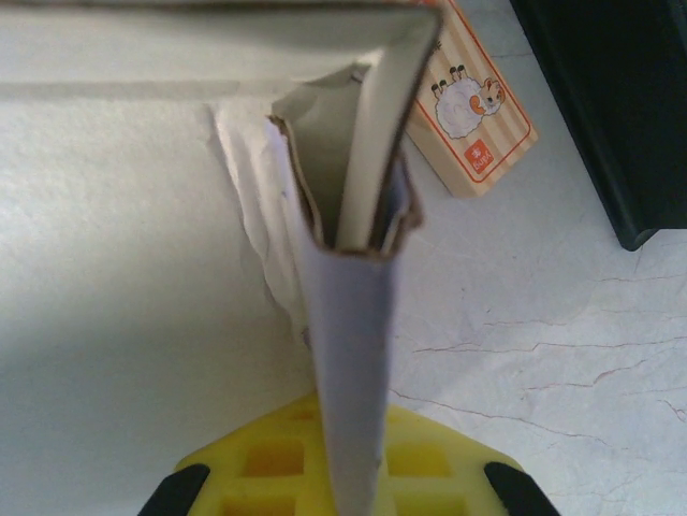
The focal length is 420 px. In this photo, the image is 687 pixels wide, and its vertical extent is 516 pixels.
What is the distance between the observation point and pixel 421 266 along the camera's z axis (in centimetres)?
13.8

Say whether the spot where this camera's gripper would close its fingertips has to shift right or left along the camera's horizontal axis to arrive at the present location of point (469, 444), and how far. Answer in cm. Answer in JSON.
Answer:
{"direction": "right", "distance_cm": 2.0}

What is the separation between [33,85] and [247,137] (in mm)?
50

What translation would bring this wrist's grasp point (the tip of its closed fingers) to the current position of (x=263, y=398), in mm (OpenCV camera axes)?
(-23, 5, 29)

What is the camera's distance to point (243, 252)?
0.113m

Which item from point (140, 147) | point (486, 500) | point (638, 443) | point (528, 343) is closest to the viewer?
point (486, 500)

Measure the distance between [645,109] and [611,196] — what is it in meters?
0.034

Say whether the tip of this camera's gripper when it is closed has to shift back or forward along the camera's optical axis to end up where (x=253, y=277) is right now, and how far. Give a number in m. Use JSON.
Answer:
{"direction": "forward", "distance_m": 0.022}

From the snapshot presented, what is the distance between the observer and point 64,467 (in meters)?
0.112

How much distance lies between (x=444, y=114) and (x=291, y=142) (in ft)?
0.146

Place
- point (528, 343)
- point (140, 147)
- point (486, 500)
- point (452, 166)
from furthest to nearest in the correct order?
point (528, 343) > point (452, 166) > point (140, 147) > point (486, 500)

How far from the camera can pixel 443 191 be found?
13.8cm

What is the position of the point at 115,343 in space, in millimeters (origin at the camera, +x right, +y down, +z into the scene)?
(-58, 22, 109)

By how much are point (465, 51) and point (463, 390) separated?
0.110 m

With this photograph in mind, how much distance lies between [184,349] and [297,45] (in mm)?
86

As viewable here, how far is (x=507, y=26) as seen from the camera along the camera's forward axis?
13.8cm

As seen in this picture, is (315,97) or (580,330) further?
(580,330)

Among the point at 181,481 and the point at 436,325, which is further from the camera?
the point at 436,325

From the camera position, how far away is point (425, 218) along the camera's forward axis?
13.7cm

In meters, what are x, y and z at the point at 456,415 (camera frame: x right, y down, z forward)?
(0.042, 0.055, 0.149)

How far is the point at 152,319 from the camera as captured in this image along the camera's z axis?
0.363 feet

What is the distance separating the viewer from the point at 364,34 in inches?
4.39

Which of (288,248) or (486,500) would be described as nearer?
(486,500)

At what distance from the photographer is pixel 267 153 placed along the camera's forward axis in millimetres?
110

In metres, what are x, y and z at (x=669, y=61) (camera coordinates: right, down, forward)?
(0.091, -0.054, 0.115)

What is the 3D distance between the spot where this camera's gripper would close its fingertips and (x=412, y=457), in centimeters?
2.4

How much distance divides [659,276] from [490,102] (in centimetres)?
11.3
